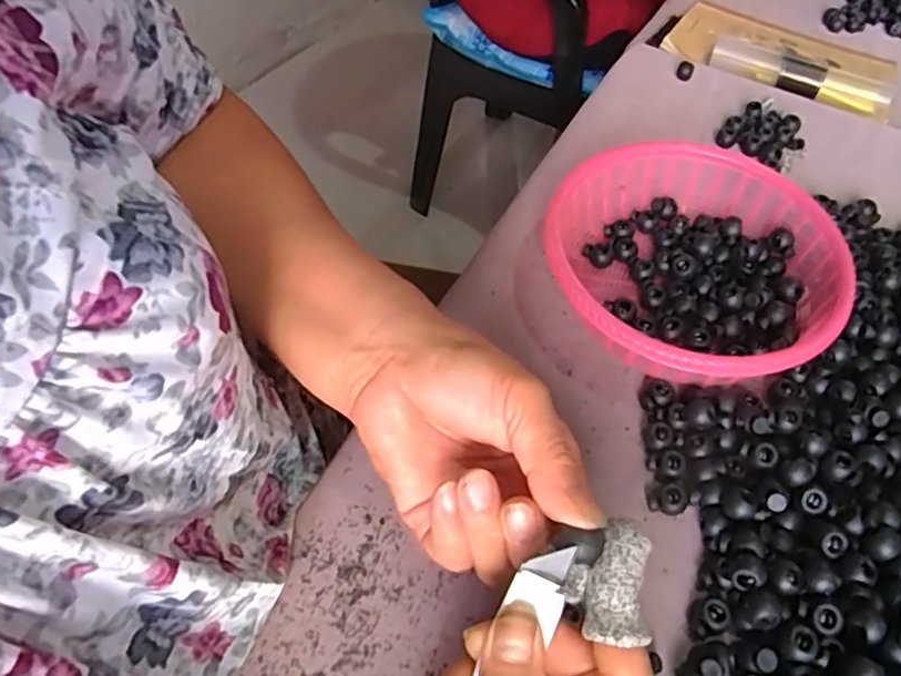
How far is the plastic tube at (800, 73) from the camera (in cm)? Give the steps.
Endpoints: (713, 48), (891, 104)
True size ~ 15.8 cm
Size in pixels = sqrt((891 - 713)**2 + (104 - 48)**2) = 187 px
Focal length ~ 640 px
Depth = focal length * true size / size in pixels = 640 * 15.8 / 187 = 54.1 cm
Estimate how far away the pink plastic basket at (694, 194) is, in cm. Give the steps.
Endpoints: (544, 256), (852, 256)
True size ~ 17.9 cm
Size in pixels = 852 - 544 = 308 px
Depth = focal length * true size / size in pixels = 640 * 17.9 / 308 = 37.2 cm
